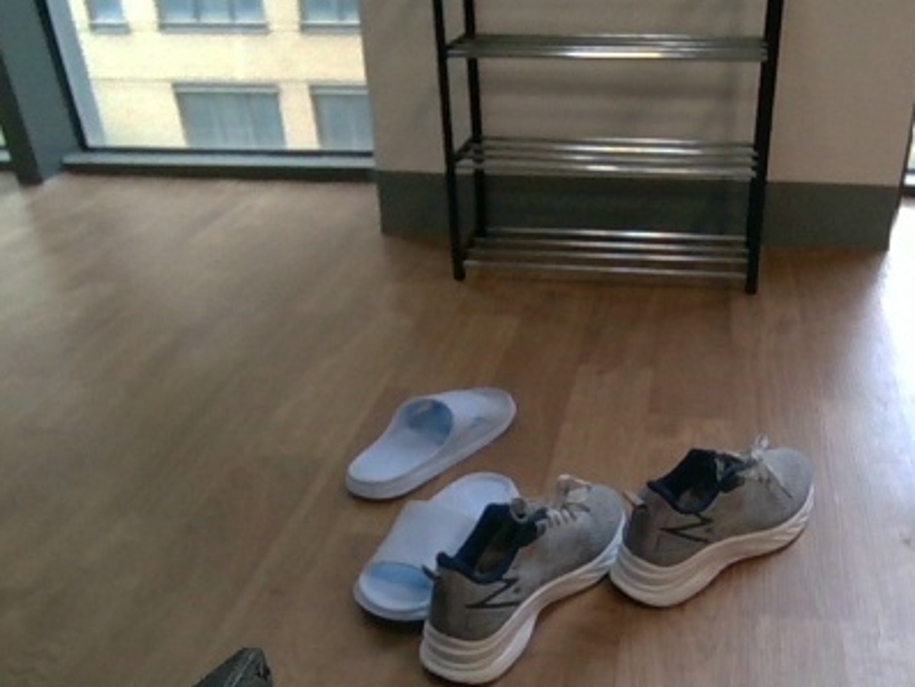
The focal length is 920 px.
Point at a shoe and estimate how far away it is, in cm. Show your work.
Position in the image: (722, 510)
Edges: (680, 463), (732, 561)
Size in pixels = sqrt((732 - 680)^2 + (561 - 463)^2) = 111 px
Real size ≈ 10.5 cm
Depth = focal length * real size / size in pixels = 920 * 10.5 / 111 = 87.0 cm
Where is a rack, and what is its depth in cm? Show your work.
Position in the image: (711, 254)
Edges: (441, 101), (773, 101)
Size in pixels = 773 - 441 = 332 px
Real size ≈ 55.0 cm
Depth = focal length * real size / size in pixels = 920 * 55.0 / 332 = 152.4 cm
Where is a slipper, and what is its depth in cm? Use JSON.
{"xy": [434, 429], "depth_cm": 107.0}
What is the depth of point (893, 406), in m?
1.193
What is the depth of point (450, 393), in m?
1.115
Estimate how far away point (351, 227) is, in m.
1.801
